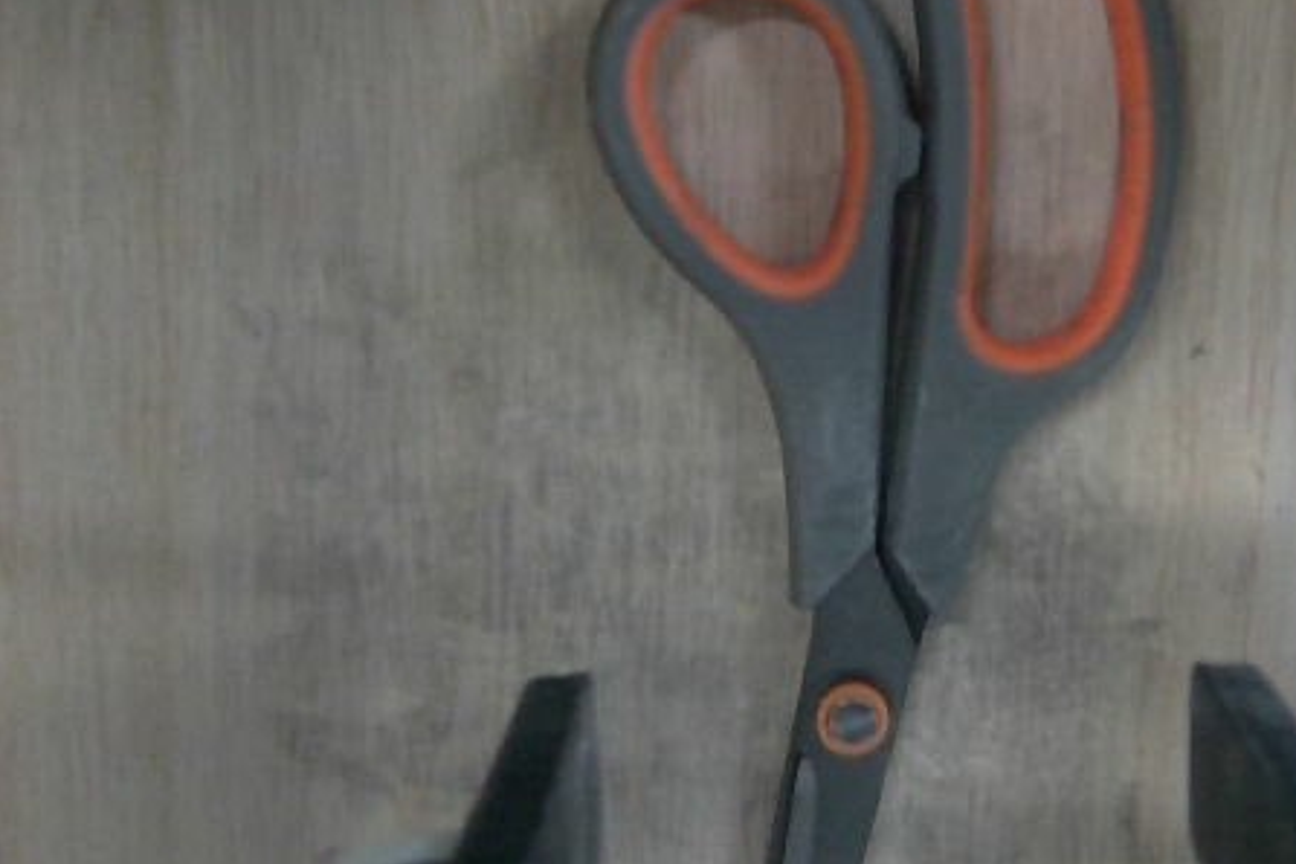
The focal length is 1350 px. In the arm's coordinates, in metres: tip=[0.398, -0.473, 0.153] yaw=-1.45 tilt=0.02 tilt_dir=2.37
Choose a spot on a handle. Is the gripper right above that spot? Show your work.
Handle: at (972, 389)
Going straight down, the gripper lands at: (879, 637)
Gap right in the image ≈ 0.012 m
Gap up in the image ≈ 0.036 m
Image right, in the arm's axes = (cos(yaw), sin(yaw)) = (cos(-1.45), sin(-1.45)) = (0.121, -0.993)
Image up, in the arm's axes = (-sin(yaw), cos(yaw)) = (0.993, 0.121)
Move = gap right * image right + gap up * image up = 0.012 * (0.121, -0.993) + 0.036 * (0.993, 0.121) = (0.037, -0.008) m
Target = tip + move = (0.398, -0.473) + (0.037, -0.008) = (0.435, -0.481) m
Distance to move = sqrt(0.037^2 + (-0.008)^2) = 0.038 m
Lined up (within 0.02 m)? 0.038 >= 0.02, so no
